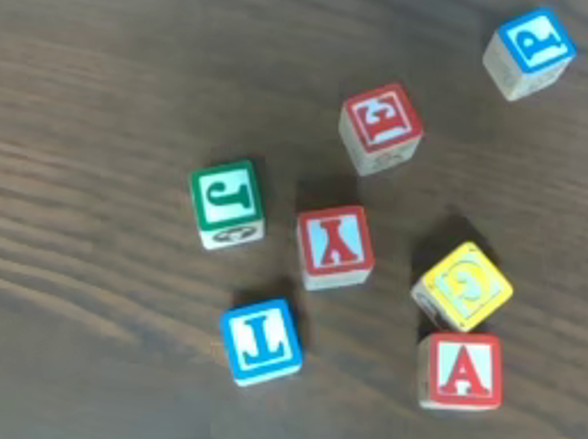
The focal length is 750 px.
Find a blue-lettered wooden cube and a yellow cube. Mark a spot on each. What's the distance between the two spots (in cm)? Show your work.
Blue-lettered wooden cube: pixel (529, 56), depth ≈ 36.1 cm
Yellow cube: pixel (463, 289), depth ≈ 32.5 cm
Offset in the image plane ≈ 11.7 cm
Depth offset = 36.1 − 32.5 = 3.6 cm
Total distance = √(offset in the image plane² + depth offset²) = √(11.7² + 3.6²) = 12.2 cm
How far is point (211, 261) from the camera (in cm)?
36.4
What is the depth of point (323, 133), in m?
0.38
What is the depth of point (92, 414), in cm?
34.1
